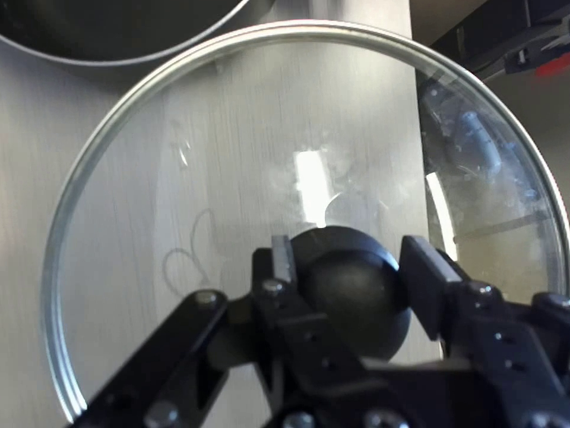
Prompt: is the pot located at x=123, y=27 further away than 0.9 m from cam
Format: JSON
Response: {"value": false}

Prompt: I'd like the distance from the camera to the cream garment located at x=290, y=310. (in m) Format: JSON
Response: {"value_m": null}

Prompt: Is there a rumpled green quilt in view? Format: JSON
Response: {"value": false}

